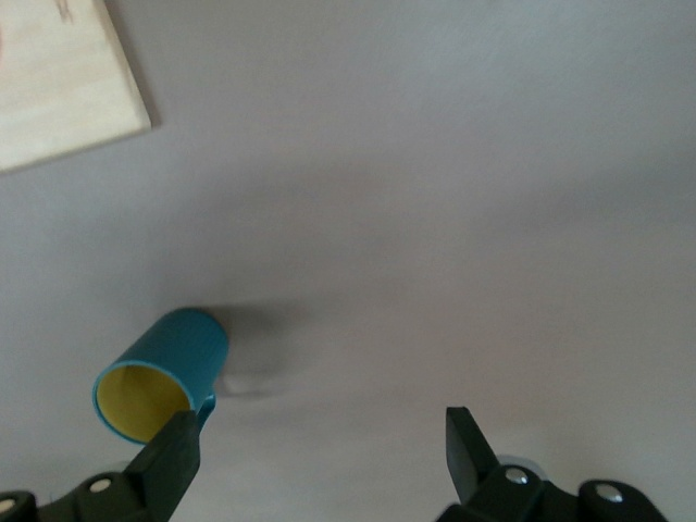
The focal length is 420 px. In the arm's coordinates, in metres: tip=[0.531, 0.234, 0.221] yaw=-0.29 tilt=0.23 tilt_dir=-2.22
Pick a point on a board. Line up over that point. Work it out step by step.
Board: at (71, 98)
Going straight down, the gripper lands at: (355, 248)
Error right in the picture ≈ -0.221 m
Error up in the picture ≈ 0.129 m
Picture right, in the arm's axes = (cos(yaw), sin(yaw)) = (cos(-0.29), sin(-0.29)) = (0.958, -0.286)
Picture up, in the arm's axes = (-sin(yaw), cos(yaw)) = (0.286, 0.958)
Move = error right * picture right + error up * picture up = -0.221 * (0.958, -0.286) + 0.129 * (0.286, 0.958) = (-0.175, 0.187) m
New position = tip + move = (0.531, 0.234) + (-0.175, 0.187) = (0.356, 0.421) m
Distance to move = sqrt((-0.175)^2 + 0.187^2) = 0.256 m
Lined up to begin with (within 0.02 m)? 0.256 >= 0.02, so no
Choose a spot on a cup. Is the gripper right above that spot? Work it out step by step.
Cup: at (158, 386)
Going straight down, the gripper lands at: (355, 248)
Error right in the picture ≈ -0.180 m
Error up in the picture ≈ -0.121 m
Picture right, in the arm's axes = (cos(yaw), sin(yaw)) = (cos(-0.29), sin(-0.29)) = (0.958, -0.286)
Picture up, in the arm's axes = (-sin(yaw), cos(yaw)) = (0.286, 0.958)
Move = error right * picture right + error up * picture up = -0.180 * (0.958, -0.286) + (-0.121) * (0.286, 0.958) = (-0.207, -0.064) m
New position = tip + move = (0.531, 0.234) + (-0.207, -0.064) = (0.324, 0.170) m
Distance to move = sqrt((-0.207)^2 + (-0.064)^2) = 0.217 m
Lined up (within 0.02 m)? 0.217 >= 0.02, so no
